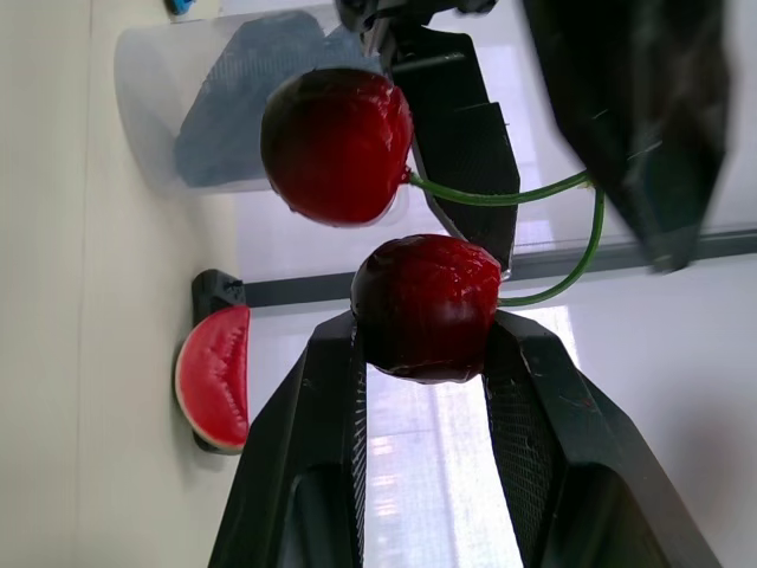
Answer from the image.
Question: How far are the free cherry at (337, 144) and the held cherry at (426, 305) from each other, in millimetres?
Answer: 36 mm.

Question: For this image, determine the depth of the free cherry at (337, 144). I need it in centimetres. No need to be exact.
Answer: 9 cm.

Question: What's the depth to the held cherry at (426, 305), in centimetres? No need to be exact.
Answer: 8 cm.

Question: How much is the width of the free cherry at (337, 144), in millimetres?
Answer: 31 mm.

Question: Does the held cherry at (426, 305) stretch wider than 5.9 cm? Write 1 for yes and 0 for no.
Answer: 0

